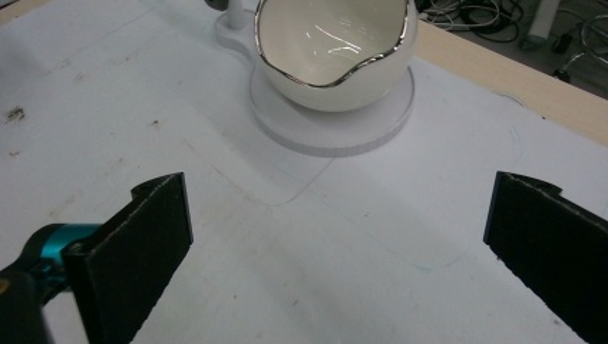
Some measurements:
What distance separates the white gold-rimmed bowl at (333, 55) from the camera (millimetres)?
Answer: 317 mm
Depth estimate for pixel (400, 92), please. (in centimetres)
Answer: 30.2 cm
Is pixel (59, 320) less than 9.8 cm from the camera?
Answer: nope
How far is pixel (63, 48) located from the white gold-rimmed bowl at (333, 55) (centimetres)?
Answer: 33.2 cm
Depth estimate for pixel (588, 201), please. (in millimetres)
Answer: 252 mm
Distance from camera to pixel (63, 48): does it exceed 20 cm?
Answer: yep
